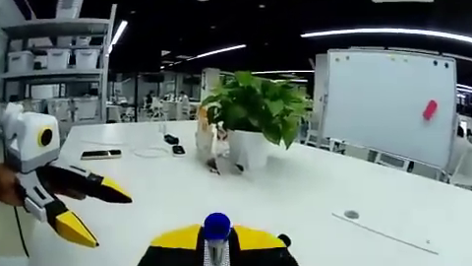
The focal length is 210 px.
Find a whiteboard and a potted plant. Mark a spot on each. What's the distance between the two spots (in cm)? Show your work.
Whiteboard: pixel (381, 90), depth ≈ 90.7 cm
Potted plant: pixel (258, 109), depth ≈ 62.4 cm
Gap in the image plane ≈ 90.1 cm
Depth gap = 90.7 - 62.4 = 28.3 cm
Straight-line distance = √(gap in the image plane² + depth gap²) = √(90.1² + 28.3²) = 94.4 cm
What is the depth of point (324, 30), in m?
3.585
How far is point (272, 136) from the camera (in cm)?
63.6
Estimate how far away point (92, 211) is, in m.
0.383
